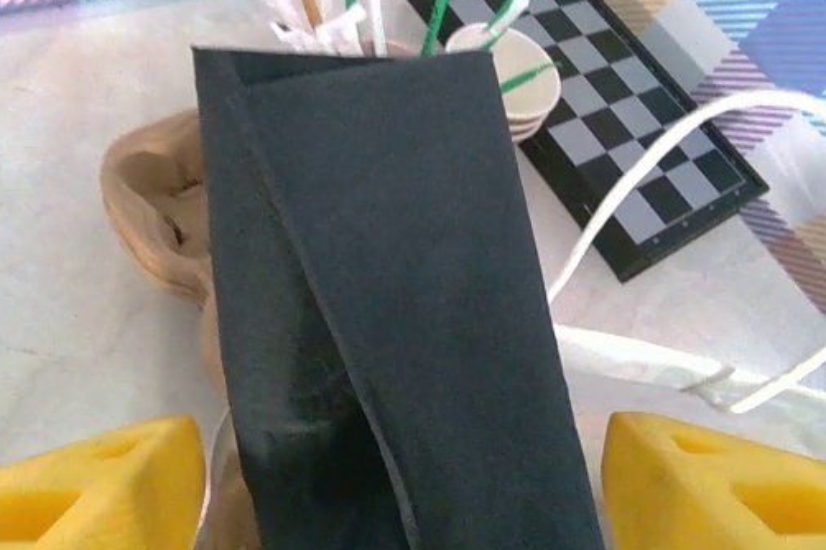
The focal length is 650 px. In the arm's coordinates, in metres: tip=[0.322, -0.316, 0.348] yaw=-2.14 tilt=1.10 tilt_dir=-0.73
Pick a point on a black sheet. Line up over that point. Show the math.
Black sheet: at (374, 269)
Going straight down, the gripper lands at: (374, 473)
Gap right in the image: about -0.004 m
Gap up in the image: about 0.032 m
Image right, in the arm's axes = (cos(yaw), sin(yaw)) = (cos(-2.14), sin(-2.14)) = (-0.539, -0.842)
Image up, in the arm's axes = (-sin(yaw), cos(yaw)) = (0.842, -0.539)
Move = gap right * image right + gap up * image up = -0.004 * (-0.539, -0.842) + 0.032 * (0.842, -0.539) = (0.029, -0.014) m
Goal = tip + move = (0.322, -0.316) + (0.029, -0.014) = (0.351, -0.330) m
Distance to move = sqrt(0.029^2 + (-0.014)^2) = 0.032 m
Already lined up (within 0.02 m)? 0.032 >= 0.02, so no
